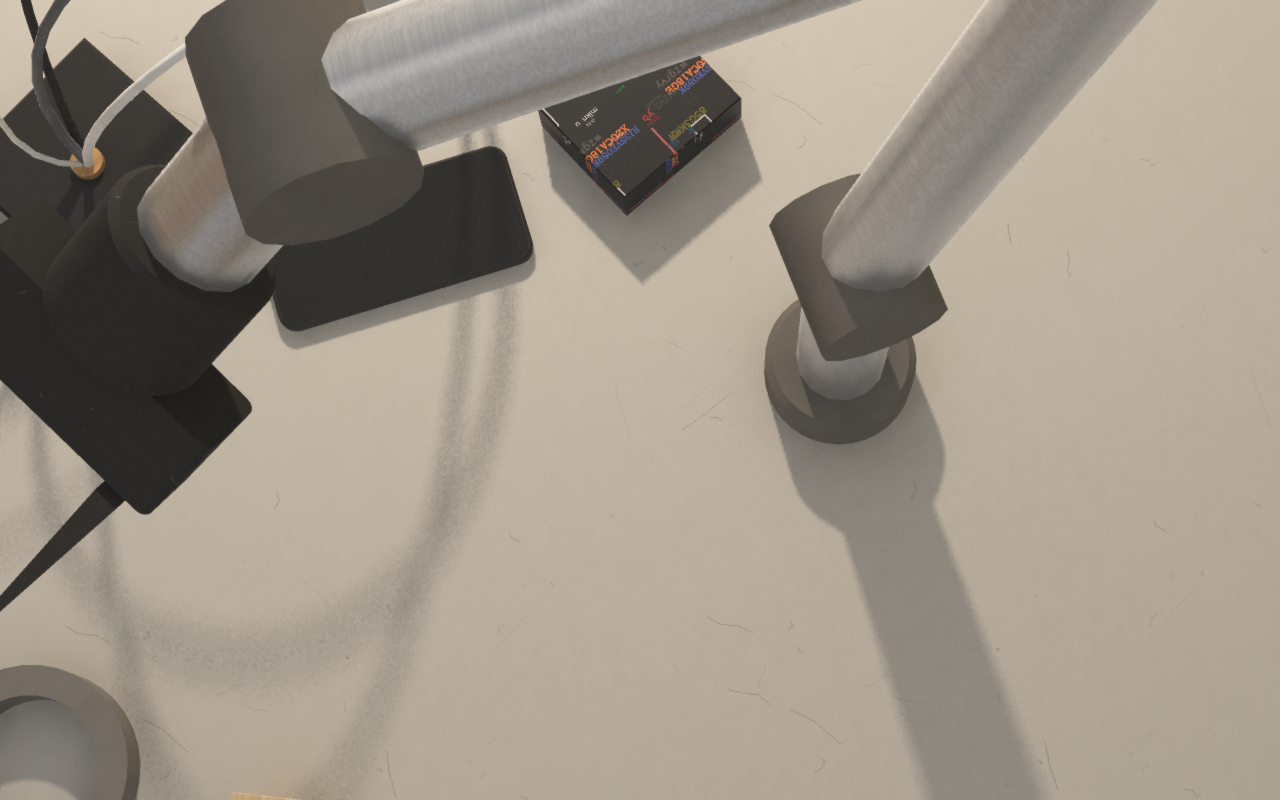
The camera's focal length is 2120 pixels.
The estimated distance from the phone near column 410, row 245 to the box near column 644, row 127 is 143 mm.
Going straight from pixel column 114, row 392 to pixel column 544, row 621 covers 403 mm.
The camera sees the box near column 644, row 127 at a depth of 1149 mm.
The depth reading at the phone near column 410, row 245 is 1162 mm.
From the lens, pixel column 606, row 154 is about 1146 mm away.
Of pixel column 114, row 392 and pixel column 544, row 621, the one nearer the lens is pixel column 114, row 392.
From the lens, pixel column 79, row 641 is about 1125 mm away.
